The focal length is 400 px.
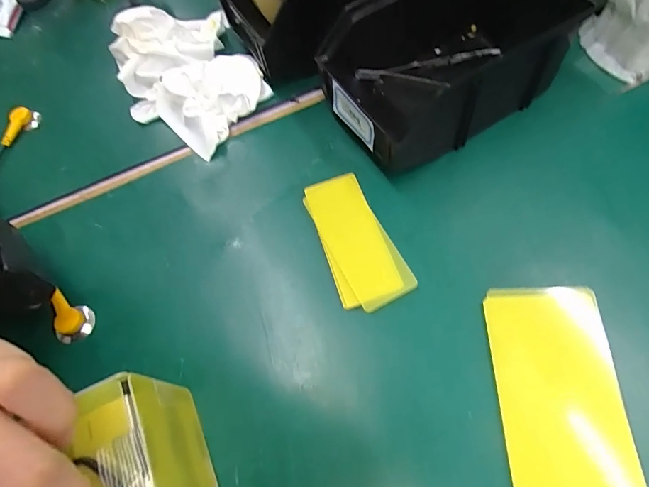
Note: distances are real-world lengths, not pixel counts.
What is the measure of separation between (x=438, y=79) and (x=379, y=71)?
0.160ft

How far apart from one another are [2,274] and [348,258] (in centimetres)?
19.8

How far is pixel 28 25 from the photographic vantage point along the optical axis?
17.46 inches

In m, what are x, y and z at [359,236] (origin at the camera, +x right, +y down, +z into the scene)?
(0.025, -0.005, 0.276)

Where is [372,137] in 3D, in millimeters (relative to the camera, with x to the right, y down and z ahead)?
(34, -75, 278)

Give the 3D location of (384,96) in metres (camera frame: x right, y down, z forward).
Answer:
(0.051, -0.125, 0.334)

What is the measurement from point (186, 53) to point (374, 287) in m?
0.273

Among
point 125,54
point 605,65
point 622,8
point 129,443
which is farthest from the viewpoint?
point 125,54

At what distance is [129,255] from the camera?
299 millimetres

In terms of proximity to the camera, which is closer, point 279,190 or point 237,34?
point 279,190

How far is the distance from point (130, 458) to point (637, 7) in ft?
1.352

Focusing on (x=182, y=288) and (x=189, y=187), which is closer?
(x=182, y=288)

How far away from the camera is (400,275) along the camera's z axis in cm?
26.2

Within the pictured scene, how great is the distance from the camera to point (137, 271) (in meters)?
0.292

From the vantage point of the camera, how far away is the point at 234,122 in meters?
0.341

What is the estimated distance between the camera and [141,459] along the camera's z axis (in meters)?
0.173

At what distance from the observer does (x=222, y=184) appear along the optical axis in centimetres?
32.2

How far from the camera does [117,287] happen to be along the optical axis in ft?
0.942

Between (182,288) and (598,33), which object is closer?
(182,288)

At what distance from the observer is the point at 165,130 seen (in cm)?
35.2

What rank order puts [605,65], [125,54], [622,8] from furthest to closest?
[125,54]
[605,65]
[622,8]

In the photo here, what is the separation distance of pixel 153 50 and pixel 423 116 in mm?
245

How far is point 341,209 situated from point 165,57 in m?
0.220
